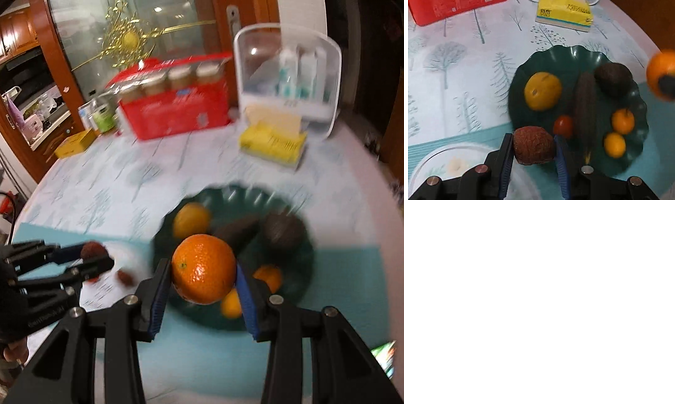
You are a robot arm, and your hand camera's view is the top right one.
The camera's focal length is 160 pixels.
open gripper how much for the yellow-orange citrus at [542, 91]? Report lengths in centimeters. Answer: 5.1 centimeters
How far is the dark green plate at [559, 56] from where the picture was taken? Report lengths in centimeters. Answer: 28.6 centimeters
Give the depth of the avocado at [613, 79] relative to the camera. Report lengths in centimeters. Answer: 23.5 centimeters
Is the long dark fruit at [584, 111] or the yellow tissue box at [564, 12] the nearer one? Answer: The long dark fruit
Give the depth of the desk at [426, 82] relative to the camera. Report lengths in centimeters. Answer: 25.6 centimeters
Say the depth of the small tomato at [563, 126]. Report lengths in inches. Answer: 8.2 inches
